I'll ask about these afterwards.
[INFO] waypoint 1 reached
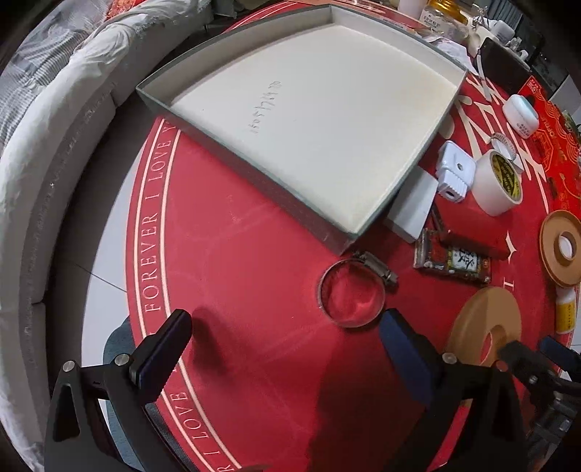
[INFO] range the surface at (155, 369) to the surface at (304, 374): 3.0 inches
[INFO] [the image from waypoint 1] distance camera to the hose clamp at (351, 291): 4.5 inches
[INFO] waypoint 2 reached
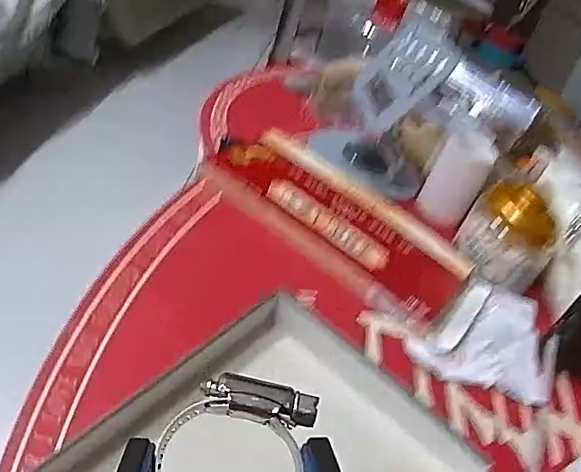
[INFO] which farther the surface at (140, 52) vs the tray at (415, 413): the surface at (140, 52)
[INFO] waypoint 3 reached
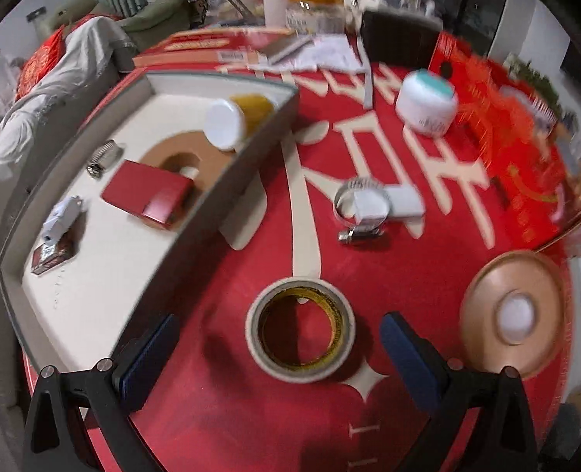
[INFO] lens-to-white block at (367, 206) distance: 5.7 inches
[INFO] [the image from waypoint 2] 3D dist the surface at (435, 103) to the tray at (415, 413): 18.0 inches
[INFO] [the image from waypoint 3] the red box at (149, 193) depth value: 4.9 inches
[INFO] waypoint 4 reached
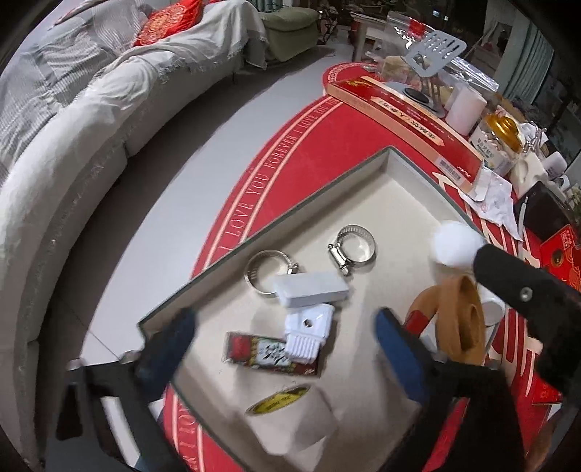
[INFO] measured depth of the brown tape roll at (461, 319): 4.1 inches
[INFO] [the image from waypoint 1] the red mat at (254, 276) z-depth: 4.7 inches
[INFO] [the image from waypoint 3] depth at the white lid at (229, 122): 5.1 inches
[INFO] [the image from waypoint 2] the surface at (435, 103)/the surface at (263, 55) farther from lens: the surface at (263, 55)
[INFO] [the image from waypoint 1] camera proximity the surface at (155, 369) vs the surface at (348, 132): the surface at (155, 369)
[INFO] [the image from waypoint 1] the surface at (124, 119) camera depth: 27.3 inches
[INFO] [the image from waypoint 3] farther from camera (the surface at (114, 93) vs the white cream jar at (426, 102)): the surface at (114, 93)
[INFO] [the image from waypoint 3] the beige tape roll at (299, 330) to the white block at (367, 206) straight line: 3.4 inches
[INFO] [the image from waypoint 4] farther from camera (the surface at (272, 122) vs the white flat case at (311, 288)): the surface at (272, 122)
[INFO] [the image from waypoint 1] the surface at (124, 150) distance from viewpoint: 25.8 inches
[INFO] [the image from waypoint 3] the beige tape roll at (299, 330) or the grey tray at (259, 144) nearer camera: the beige tape roll
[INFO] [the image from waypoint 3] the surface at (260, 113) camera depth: 5.5 inches
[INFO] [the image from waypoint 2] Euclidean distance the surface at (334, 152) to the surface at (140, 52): 56.5 inches
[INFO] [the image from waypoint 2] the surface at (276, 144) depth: 22.8 inches
